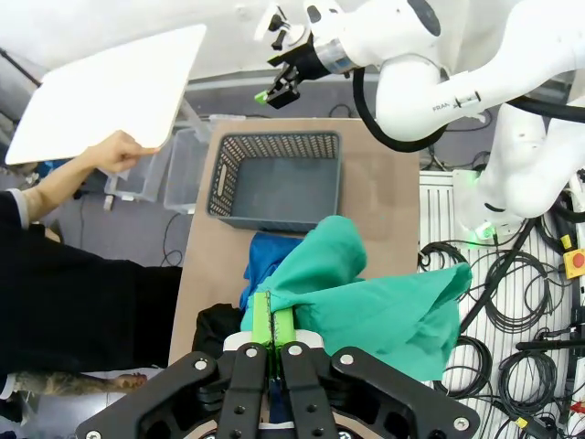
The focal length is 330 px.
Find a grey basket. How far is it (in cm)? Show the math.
Location: (275, 180)
Opposite edges: (211, 182), (339, 182)
Apparent size = 339 - 211 = 128 px
Actual size ≈ 32.0 cm
Distance = focal length · actual size / apparent size = 330 · 32.0 / 128 = 82.5 cm
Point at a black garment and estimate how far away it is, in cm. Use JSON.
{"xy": [218, 322], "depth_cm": 66.5}
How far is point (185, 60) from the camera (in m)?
1.113
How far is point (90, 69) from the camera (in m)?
1.286
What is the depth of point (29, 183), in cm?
242.6
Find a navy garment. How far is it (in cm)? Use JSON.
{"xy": [269, 249], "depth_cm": 74.8}
